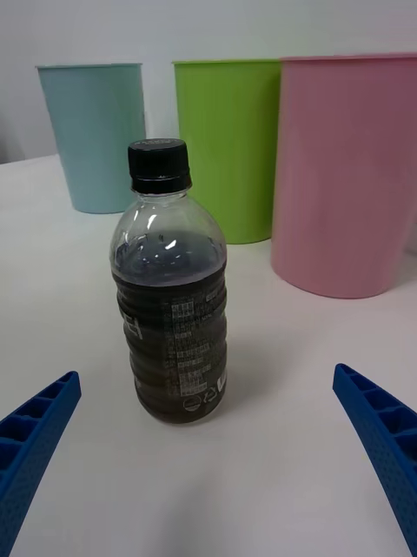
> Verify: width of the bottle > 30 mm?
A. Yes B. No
A
